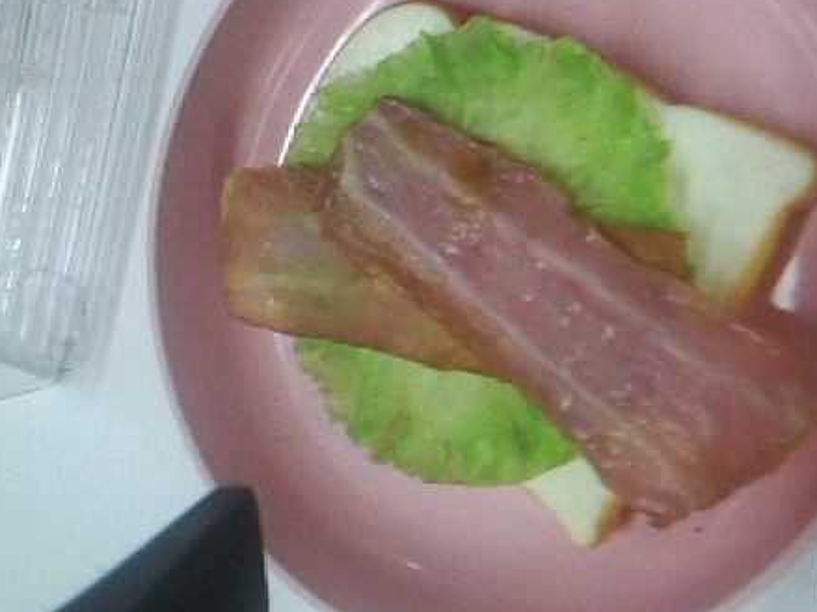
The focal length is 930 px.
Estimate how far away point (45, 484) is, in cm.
32.1
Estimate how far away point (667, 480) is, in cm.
20.8
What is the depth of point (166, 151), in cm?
26.4
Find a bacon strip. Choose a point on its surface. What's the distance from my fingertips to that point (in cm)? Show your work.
Where the fingertips would meet: at (528, 538), depth ≈ 12.0 cm
Bacon strip: at (682, 400), depth ≈ 20.7 cm
Ahead = object depth − fingertip depth = 20.7 − 12.0 = 8.7 cm
Right of the fingertips ≈ 3.4 cm
Down from the fingertips ≈ -0.8 cm
Distance = √(ahead² + right² + down²) = √(8.7² + 3.4² + (-0.8)²) = 9.4 cm
